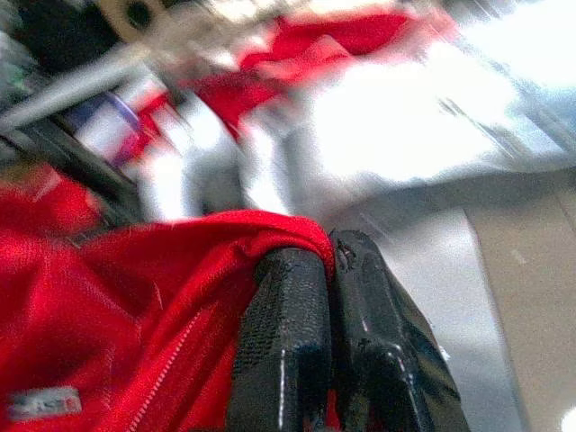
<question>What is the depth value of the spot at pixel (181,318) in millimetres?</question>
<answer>104 mm</answer>
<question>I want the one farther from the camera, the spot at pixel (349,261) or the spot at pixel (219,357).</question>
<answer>the spot at pixel (219,357)</answer>
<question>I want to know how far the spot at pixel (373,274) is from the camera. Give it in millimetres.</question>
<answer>71 mm</answer>
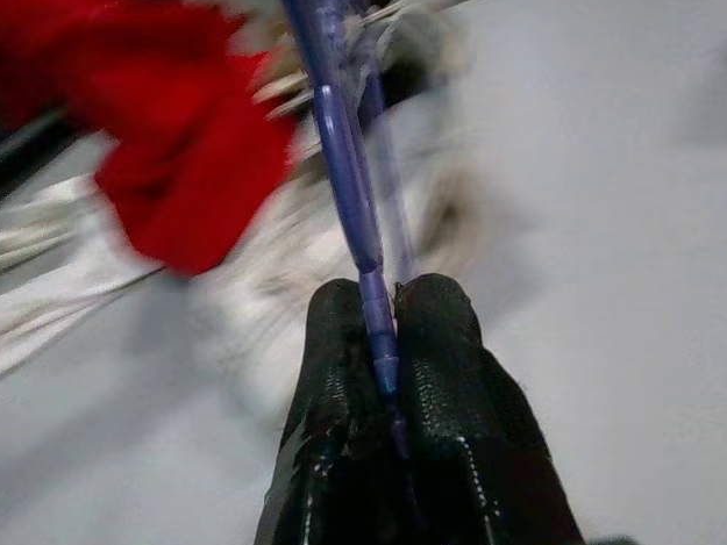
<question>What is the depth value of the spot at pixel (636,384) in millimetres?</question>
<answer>174 mm</answer>
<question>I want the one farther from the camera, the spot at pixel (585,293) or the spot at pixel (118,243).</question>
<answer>the spot at pixel (118,243)</answer>
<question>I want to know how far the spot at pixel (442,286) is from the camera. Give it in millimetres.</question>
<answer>85 mm</answer>
